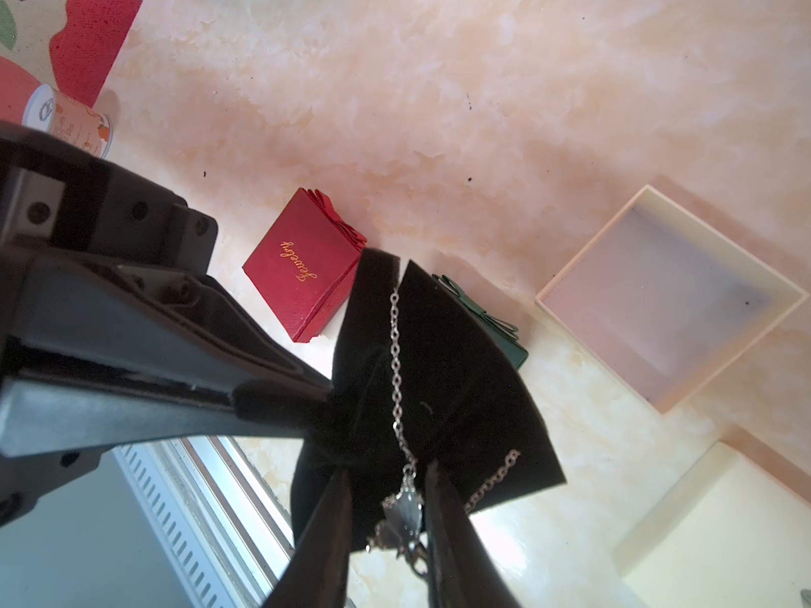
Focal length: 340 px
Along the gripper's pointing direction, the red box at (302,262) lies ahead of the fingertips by 7.3 inches.
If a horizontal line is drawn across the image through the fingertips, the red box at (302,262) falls above it.
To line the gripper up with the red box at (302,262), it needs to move 2.6 inches to the left.
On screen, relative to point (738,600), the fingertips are higher.
